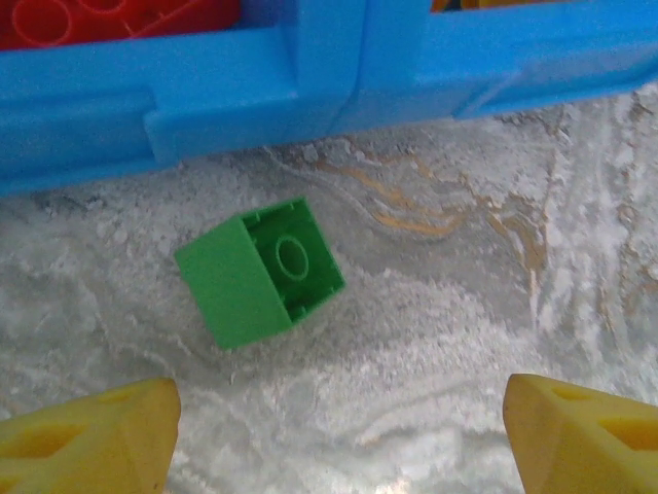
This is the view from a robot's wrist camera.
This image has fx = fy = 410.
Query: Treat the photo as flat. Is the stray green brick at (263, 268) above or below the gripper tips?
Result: above
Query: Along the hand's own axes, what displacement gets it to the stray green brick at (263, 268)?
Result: 19 millimetres to the left; 24 millimetres up; 19 millimetres forward
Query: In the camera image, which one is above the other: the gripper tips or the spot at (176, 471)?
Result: the gripper tips
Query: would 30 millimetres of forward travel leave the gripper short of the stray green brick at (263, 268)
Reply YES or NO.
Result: NO
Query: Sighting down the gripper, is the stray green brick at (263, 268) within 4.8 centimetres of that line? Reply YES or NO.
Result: YES
